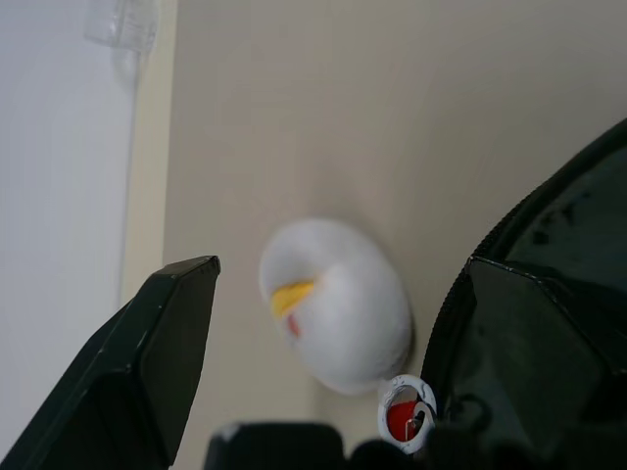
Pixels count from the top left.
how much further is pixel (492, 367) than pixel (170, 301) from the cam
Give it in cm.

2.6

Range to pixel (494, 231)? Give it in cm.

10.8

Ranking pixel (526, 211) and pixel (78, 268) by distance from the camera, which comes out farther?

pixel (78, 268)

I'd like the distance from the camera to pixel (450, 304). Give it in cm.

11.3

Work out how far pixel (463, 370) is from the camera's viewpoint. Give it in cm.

10.9

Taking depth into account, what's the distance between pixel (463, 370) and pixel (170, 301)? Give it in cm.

8.3

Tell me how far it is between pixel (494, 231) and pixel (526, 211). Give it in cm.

1.1

